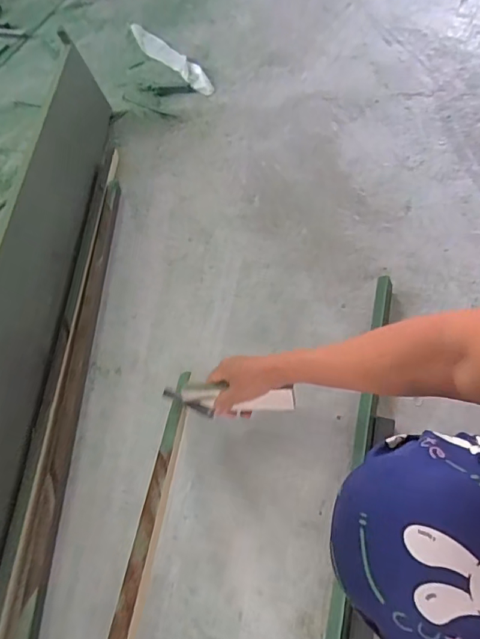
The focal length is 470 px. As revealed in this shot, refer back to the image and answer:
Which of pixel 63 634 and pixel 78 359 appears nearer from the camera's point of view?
pixel 63 634

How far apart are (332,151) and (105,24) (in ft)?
2.382

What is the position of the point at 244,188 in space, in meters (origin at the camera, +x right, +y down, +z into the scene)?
(0.009, -0.250, 0.899)

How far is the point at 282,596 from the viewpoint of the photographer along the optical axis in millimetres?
562

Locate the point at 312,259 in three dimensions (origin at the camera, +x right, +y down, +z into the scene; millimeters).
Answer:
(126, -104, 813)

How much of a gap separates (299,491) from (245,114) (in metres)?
0.778

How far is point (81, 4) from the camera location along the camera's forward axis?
1.208 metres

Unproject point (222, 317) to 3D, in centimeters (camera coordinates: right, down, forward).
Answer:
(-2.7, -0.3, 75.5)

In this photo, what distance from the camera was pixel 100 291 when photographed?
807 millimetres

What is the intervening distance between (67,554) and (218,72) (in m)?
1.013

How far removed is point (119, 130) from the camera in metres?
0.977

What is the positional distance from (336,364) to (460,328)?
13.3 cm

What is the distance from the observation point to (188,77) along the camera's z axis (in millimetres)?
1079

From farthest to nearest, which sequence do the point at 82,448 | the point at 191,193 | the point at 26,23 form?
the point at 26,23
the point at 191,193
the point at 82,448

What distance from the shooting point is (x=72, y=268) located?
801 mm

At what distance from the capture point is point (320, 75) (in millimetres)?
1038

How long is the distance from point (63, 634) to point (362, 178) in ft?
2.798

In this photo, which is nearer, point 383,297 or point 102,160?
point 383,297

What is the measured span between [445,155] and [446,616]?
87.7 cm

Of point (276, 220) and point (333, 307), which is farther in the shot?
point (276, 220)

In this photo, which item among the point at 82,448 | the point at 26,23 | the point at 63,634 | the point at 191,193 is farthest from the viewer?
the point at 26,23

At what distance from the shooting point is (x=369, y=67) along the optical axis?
1.050 meters

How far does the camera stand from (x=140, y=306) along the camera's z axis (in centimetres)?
79.2
